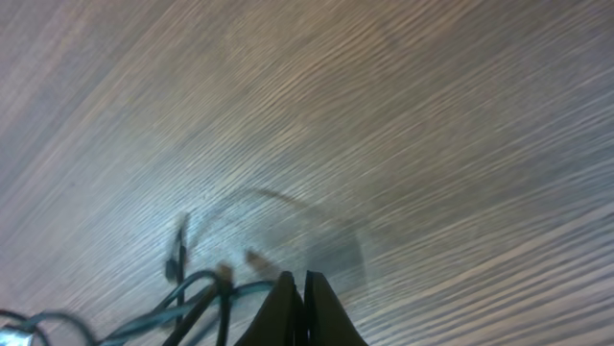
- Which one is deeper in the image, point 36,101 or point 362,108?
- Point 36,101.
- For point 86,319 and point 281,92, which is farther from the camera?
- Point 86,319.
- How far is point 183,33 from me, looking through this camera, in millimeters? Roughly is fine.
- About 239 millimetres.
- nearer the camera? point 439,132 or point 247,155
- Point 439,132.
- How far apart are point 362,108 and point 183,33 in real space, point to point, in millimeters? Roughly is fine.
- About 153 millimetres.
